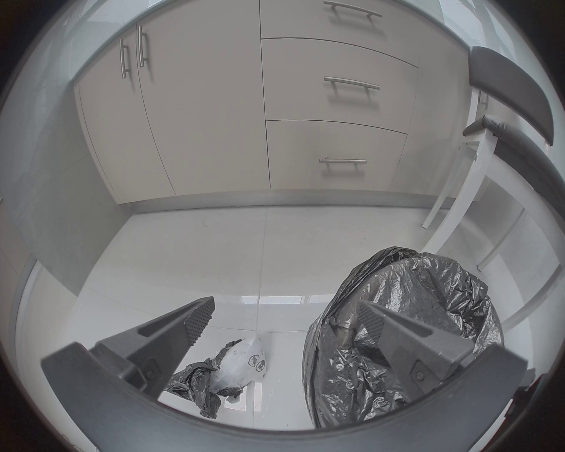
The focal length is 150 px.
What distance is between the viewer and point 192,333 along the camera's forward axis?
6.5 centimetres

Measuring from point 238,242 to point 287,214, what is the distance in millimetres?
218

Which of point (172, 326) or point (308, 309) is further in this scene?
point (308, 309)

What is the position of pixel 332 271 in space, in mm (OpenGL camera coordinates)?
(141, -128, -406)

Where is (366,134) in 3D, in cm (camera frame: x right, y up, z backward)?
(25.3, 27.6, -37.8)

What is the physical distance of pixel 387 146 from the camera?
1.299 feet

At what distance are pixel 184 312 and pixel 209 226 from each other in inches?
21.14

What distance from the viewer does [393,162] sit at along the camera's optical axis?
43.2cm

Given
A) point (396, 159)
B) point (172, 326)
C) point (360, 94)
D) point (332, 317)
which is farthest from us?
point (396, 159)

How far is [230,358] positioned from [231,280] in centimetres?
21.4

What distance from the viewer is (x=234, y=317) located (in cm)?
31.9

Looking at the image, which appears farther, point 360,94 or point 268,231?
point 268,231

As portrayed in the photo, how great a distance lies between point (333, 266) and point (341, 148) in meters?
0.354

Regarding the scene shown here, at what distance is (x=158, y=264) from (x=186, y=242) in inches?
4.99

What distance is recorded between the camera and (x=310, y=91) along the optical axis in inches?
12.10

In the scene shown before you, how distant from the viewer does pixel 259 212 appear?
0.605 meters

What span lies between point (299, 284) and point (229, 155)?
0.426 metres

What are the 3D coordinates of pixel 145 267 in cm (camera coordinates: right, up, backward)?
(-47.5, -14.2, -40.6)

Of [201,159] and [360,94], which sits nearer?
[360,94]

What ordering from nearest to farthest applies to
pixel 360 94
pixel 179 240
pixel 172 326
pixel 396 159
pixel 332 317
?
pixel 172 326 → pixel 332 317 → pixel 360 94 → pixel 396 159 → pixel 179 240

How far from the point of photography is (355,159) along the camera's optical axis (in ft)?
1.385

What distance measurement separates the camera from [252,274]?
40.8 cm

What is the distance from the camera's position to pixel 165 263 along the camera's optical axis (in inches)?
16.71
